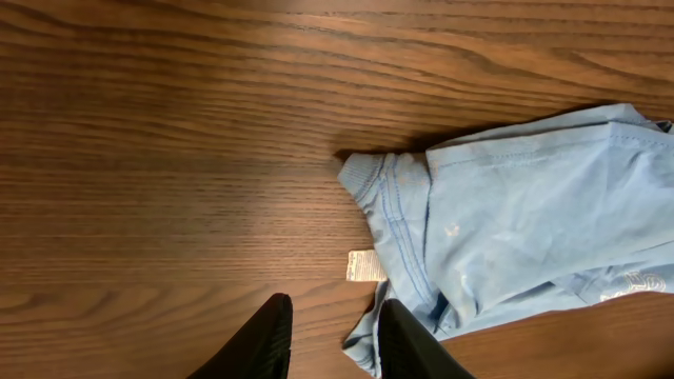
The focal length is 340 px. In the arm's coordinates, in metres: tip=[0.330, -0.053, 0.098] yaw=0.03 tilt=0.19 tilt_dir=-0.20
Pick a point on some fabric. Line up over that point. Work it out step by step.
Fabric: pixel (520, 216)
Spot straight below the gripper: (300, 159)
Offset right in the image ≈ 0.133 m
Offset up in the image ≈ -0.038 m
Image right, in the arm's axes = (cos(yaw), sin(yaw)) = (cos(0.03), sin(0.03)) = (1.000, 0.030)
Image up, in the arm's axes = (-sin(yaw), cos(yaw)) = (-0.030, 1.000)
Move = offset right * image right + offset up * image up = 0.133 * (1.000, 0.030) + (-0.038) * (-0.030, 1.000) = (0.134, -0.034) m
Target = tip + move = (0.330, -0.053) + (0.134, -0.034) = (0.464, -0.087) m
Distance to move = sqrt(0.134^2 + (-0.034)^2) = 0.138 m
Lined up to begin with (within 0.02 m)? 0.138 >= 0.02, so no
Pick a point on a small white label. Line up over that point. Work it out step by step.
Small white label: pixel (363, 268)
Spot straight below the gripper: (300, 159)
Offset right in the image ≈ 0.040 m
Offset up in the image ≈ -0.085 m
Image right, in the arm's axes = (cos(yaw), sin(yaw)) = (cos(0.03), sin(0.03)) = (1.000, 0.030)
Image up, in the arm's axes = (-sin(yaw), cos(yaw)) = (-0.030, 1.000)
Move = offset right * image right + offset up * image up = 0.040 * (1.000, 0.030) + (-0.085) * (-0.030, 1.000) = (0.043, -0.084) m
Target = tip + move = (0.330, -0.053) + (0.043, -0.084) = (0.373, -0.137) m
Distance to move = sqrt(0.043^2 + (-0.084)^2) = 0.094 m
Lined up to begin with (within 0.02 m)? 0.094 >= 0.02, so no
